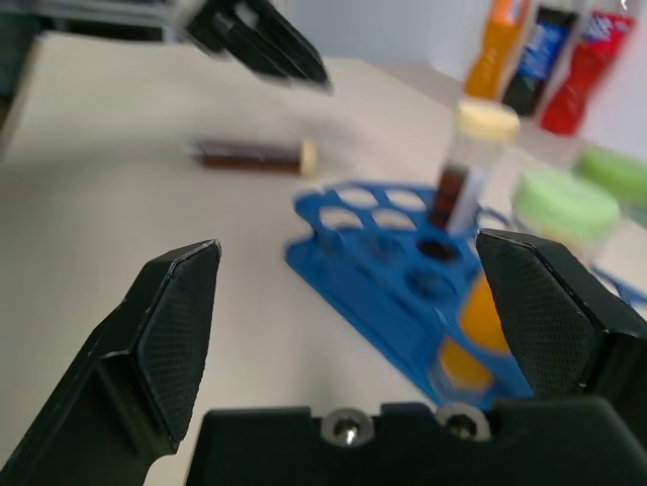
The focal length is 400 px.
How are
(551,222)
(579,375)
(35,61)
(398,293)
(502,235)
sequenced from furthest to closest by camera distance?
(35,61) > (398,293) > (551,222) > (502,235) > (579,375)

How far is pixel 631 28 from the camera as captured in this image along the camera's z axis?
1.853 feet

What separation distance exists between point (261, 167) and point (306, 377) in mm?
212

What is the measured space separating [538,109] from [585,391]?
0.772 metres

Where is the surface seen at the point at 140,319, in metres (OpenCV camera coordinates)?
(-0.029, 0.012, 0.064)

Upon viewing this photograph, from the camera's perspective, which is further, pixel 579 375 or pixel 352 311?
pixel 352 311

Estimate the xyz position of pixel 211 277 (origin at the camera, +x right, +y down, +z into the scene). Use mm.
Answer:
(-26, 8, 96)

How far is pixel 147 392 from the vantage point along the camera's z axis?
63 mm

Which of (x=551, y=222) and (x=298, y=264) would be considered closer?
(x=551, y=222)

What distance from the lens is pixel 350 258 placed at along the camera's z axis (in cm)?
22.6

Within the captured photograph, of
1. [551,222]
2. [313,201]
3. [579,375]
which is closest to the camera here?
[579,375]

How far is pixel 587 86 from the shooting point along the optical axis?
2.017 feet

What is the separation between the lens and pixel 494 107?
22.7 cm

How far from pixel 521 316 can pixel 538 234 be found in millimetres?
76

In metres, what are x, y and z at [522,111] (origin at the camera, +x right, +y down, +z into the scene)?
(0.352, -0.229, 0.700)

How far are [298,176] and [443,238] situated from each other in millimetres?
170

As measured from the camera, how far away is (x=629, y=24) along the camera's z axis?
56.1 centimetres

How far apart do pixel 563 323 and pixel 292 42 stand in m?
0.259

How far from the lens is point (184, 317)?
0.077 m

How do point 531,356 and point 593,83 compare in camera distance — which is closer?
point 531,356

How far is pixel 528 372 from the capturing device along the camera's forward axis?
0.079 metres

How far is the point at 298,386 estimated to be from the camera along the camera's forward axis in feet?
0.649
